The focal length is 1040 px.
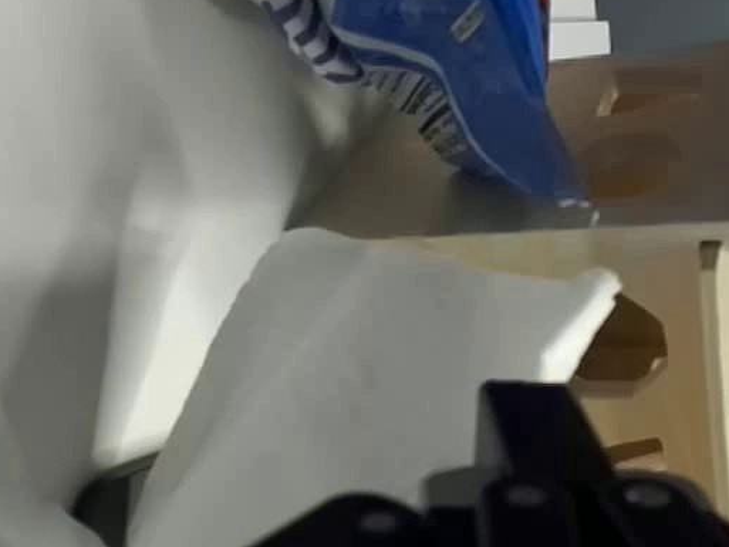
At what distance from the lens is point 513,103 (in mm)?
243

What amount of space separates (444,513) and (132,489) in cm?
12.8

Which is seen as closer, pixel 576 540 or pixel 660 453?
pixel 576 540

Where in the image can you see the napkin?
[355,360]

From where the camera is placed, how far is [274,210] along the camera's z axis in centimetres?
32.3

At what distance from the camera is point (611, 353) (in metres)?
0.323

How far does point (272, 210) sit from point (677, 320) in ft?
0.406

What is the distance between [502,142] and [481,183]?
0.060 meters

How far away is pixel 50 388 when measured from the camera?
226 mm

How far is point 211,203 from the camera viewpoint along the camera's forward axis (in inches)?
11.43

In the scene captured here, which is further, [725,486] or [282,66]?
[282,66]

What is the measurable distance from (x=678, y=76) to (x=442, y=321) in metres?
0.209

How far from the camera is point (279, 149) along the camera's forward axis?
0.328 m

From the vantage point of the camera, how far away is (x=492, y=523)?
0.392ft

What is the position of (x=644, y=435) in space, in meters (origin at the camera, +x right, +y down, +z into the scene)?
(0.085, 0.050, 0.318)

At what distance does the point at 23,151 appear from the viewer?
0.727ft

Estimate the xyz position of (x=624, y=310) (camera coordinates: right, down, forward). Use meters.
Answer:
(0.079, 0.012, 0.320)

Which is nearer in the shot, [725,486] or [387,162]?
[725,486]
